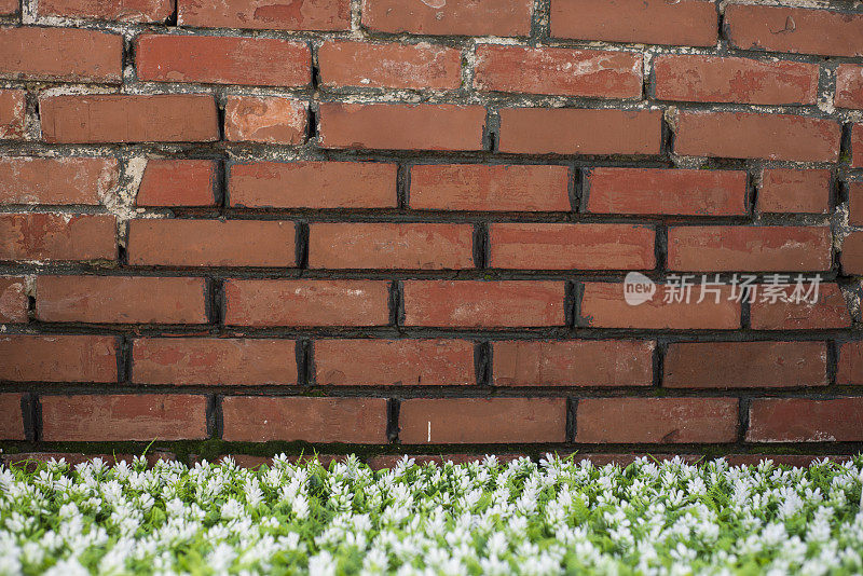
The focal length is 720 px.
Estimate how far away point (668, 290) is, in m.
0.925
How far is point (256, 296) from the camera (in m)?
0.906
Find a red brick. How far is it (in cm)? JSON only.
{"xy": [128, 118], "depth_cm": 88.6}
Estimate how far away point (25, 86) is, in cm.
88.3
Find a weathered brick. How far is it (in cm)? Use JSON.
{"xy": [221, 60], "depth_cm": 88.7}
